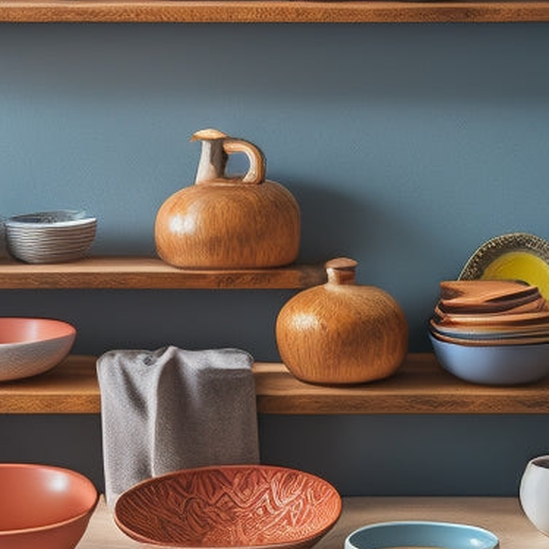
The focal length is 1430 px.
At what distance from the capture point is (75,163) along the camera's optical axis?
2.68 meters

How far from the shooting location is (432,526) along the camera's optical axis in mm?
2254

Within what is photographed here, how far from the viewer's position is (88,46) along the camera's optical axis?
264 centimetres

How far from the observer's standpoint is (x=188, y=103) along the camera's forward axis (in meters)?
2.64

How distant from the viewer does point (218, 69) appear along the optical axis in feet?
8.60

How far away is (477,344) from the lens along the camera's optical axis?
2.45 metres

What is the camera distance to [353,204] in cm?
265

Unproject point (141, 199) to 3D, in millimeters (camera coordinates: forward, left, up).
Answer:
(2684, 247, 140)

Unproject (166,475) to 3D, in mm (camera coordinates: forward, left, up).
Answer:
(2421, 178, -331)

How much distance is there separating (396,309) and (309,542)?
1.53ft

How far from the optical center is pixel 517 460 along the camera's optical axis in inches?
107

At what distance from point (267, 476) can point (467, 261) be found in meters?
0.55

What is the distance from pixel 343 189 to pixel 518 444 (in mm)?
586

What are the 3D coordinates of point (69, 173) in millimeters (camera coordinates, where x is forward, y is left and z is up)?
(2682, 379, 188)

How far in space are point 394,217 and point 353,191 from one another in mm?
91

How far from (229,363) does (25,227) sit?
1.41 ft

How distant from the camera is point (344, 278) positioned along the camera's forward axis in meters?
2.49

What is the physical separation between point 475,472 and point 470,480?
0.02 meters
